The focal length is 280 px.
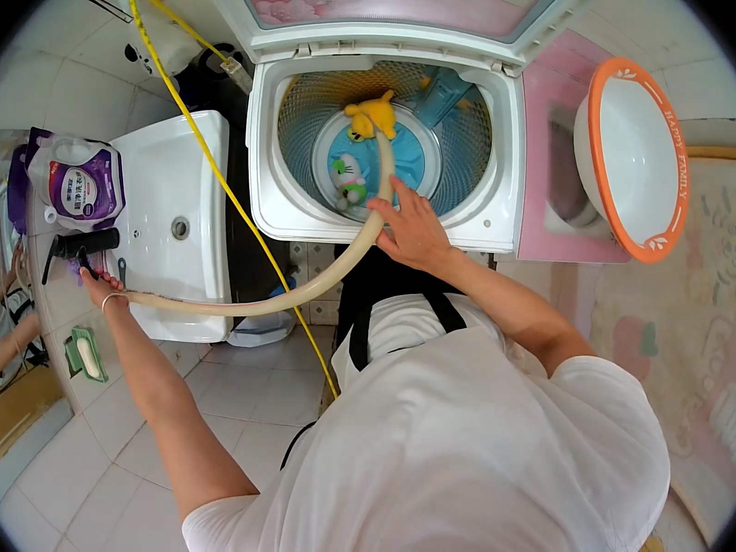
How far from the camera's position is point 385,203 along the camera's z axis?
392 mm

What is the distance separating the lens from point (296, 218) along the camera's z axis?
1.459ft

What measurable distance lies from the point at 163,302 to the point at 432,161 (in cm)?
88.6

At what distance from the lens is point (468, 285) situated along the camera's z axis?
0.383 metres

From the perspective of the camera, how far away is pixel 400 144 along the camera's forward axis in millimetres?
854

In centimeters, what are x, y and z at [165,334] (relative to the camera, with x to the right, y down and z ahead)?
(-46.7, 12.9, 51.7)

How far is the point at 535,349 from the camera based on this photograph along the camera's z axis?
0.331 metres

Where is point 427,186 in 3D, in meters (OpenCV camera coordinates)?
(0.205, -0.307, 0.923)

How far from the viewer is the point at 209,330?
0.511 metres

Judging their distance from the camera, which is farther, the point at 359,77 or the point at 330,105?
the point at 330,105

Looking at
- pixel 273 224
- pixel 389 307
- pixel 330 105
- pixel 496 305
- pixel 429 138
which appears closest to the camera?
pixel 496 305

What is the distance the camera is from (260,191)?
0.418 meters

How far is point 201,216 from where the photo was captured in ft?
1.564

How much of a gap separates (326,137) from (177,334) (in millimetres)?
751

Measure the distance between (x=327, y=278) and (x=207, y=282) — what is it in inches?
10.80

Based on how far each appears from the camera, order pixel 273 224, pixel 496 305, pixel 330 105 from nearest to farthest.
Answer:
1. pixel 496 305
2. pixel 273 224
3. pixel 330 105

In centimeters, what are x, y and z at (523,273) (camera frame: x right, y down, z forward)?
(82.4, -2.2, 133.9)

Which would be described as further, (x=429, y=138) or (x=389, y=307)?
(x=429, y=138)

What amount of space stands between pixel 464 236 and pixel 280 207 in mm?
306

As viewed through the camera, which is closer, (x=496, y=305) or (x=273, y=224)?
(x=496, y=305)

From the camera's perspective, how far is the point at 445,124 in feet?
2.380

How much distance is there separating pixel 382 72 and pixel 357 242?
527mm

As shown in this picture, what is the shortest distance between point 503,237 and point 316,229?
31.9cm
